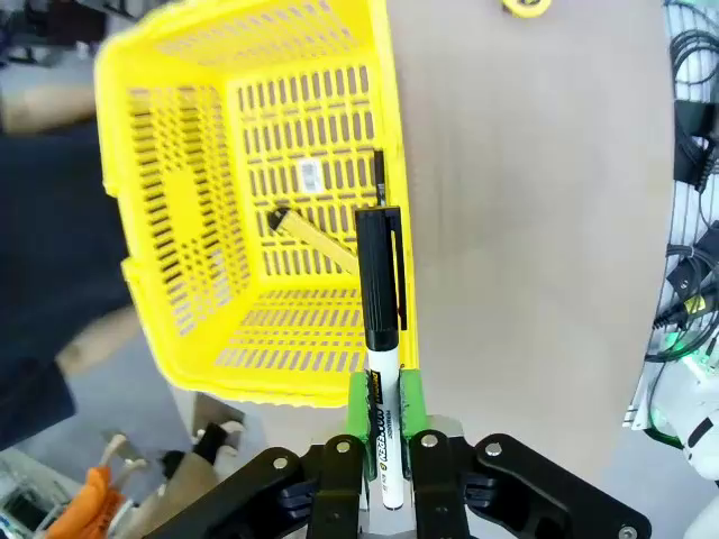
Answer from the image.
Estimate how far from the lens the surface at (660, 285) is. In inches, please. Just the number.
18
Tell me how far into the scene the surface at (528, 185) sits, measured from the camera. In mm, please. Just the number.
436
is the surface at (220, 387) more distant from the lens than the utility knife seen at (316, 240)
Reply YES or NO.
NO
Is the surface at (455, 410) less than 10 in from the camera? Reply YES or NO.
NO
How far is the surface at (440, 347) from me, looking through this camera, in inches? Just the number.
21
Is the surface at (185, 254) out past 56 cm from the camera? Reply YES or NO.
NO
